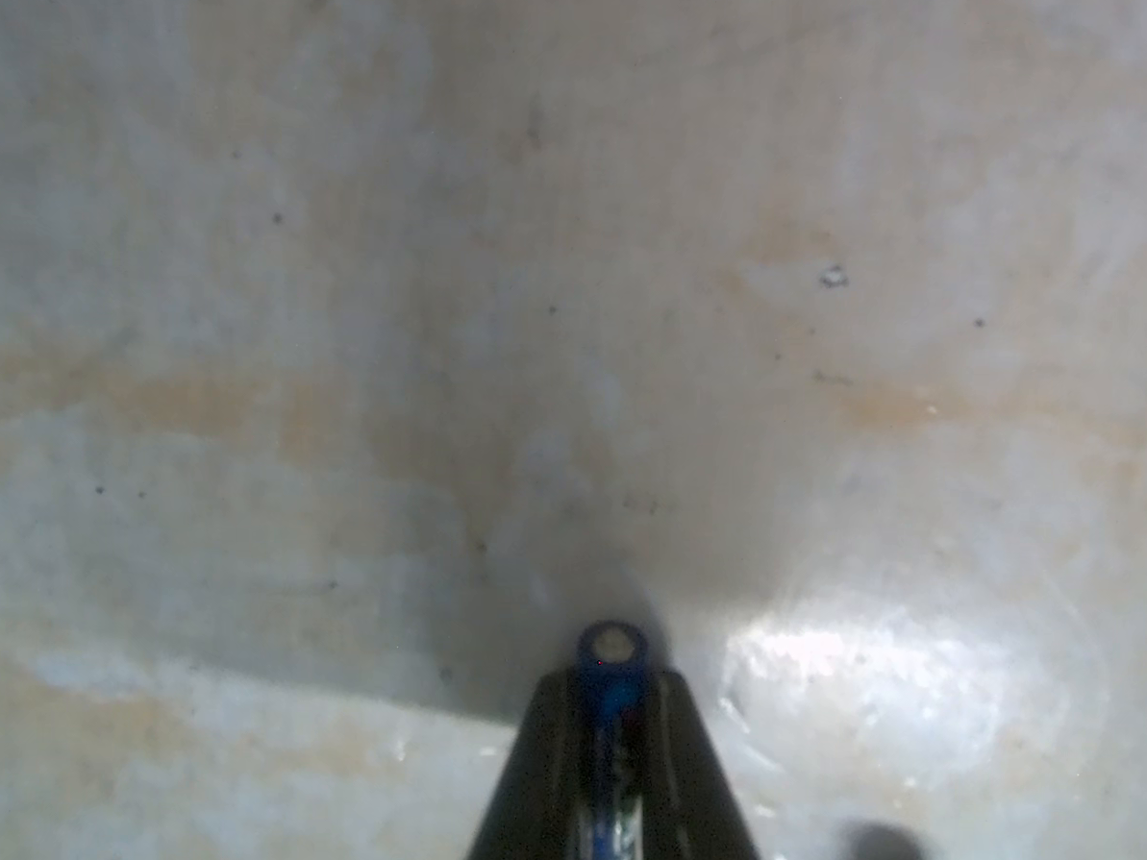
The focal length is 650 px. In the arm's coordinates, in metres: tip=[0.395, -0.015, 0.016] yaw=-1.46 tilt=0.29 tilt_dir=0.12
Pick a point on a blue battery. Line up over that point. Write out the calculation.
Blue battery: at (610, 648)
Spot straight below the gripper: (628, 701)
Gap right in the image ≈ -0.003 m
Gap up in the image ≈ 0.009 m
Image right, in the arm's axes = (cos(yaw), sin(yaw)) = (cos(-1.46), sin(-1.46)) = (0.111, -0.994)
Image up, in the arm's axes = (-sin(yaw), cos(yaw)) = (0.994, 0.111)
Move = gap right × image right + gap up × image up = -0.003 × (0.111, -0.994) + 0.009 × (0.994, 0.111) = (0.009, 0.004) m
Goal = tip + move = (0.395, -0.015) + (0.009, 0.004) = (0.404, -0.011) m
Length of the move = √(0.009² + 0.004²) = 0.010 m
Lined up before the move (within 0.02 m)? 0.010 < 0.02, so yes
